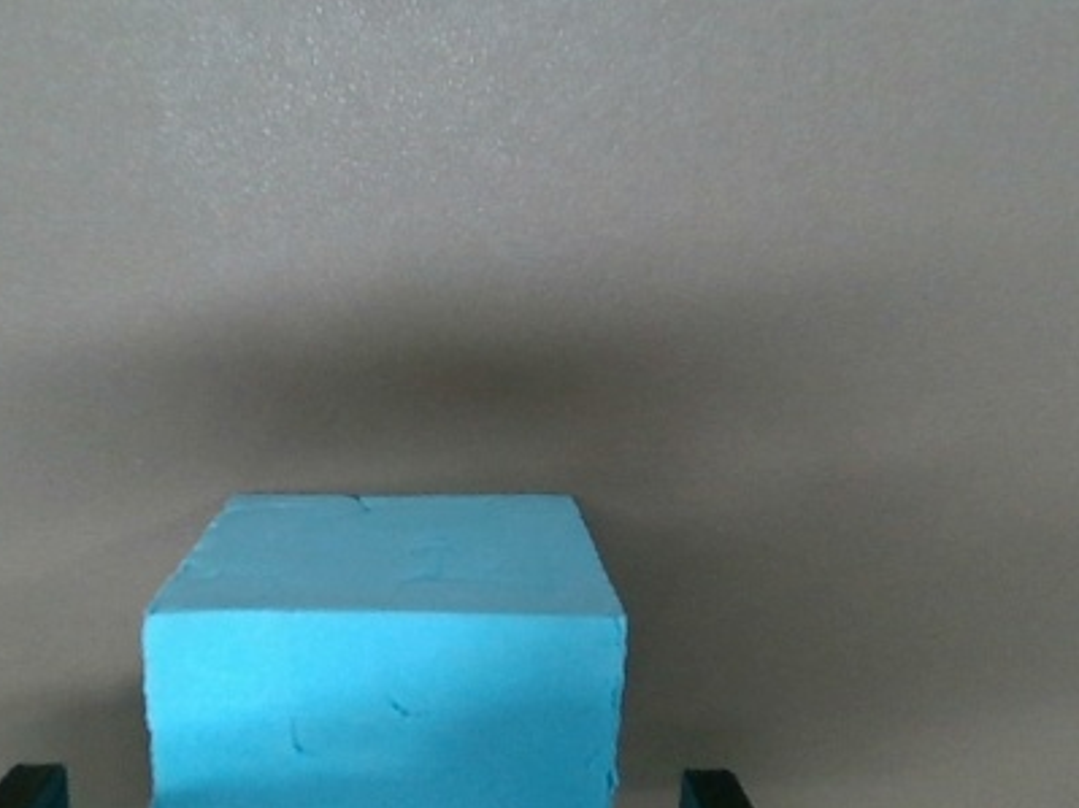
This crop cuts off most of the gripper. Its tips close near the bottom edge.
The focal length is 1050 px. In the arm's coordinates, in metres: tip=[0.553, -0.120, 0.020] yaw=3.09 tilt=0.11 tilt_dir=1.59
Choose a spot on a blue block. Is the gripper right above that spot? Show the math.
Blue block: pixel (379, 779)
Where the gripper would land: (378, 794)
Gap right in the picture ≈ 0.003 m
Gap up in the picture ≈ 0.020 m
Picture right, in the arm's axes = (cos(yaw), sin(yaw)) = (cos(3.09), sin(3.09)) = (-0.999, 0.052)
Picture up, in the arm's axes = (-sin(yaw), cos(yaw)) = (-0.052, -0.999)
Move = gap right × picture right + gap up × picture up = 0.003 × (-0.999, 0.052) + 0.020 × (-0.052, -0.999) = (-0.004, -0.020) m
Goal = tip + move = (0.553, -0.120) + (-0.004, -0.020) = (0.549, -0.140) m
Length of the move = √((-0.004)² + (-0.020)²) = 0.02040 m
Lined up (within 0.02 m)? 0.02040 ≥ 0.02, so no
